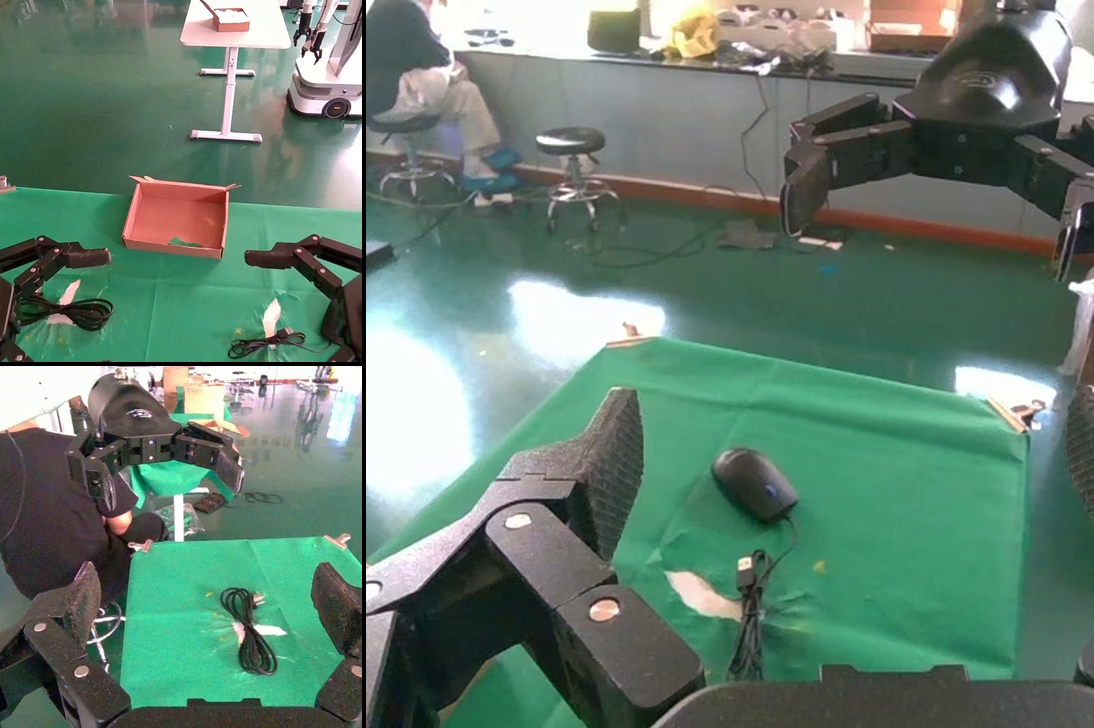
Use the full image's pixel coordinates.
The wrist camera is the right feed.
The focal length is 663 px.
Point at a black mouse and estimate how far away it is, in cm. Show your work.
Pixel: (755, 482)
Endpoints: (733, 503), (774, 464)
Span in the image = √((774 - 733)² + (503 - 464)²) = 57 px
Physical span ≈ 5.6 cm
Distance = focal length × physical span / span in the image = 663 × 5.6 / 57 = 65.1 cm
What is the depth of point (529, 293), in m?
2.37
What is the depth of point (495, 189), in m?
3.20
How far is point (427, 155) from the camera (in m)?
3.21
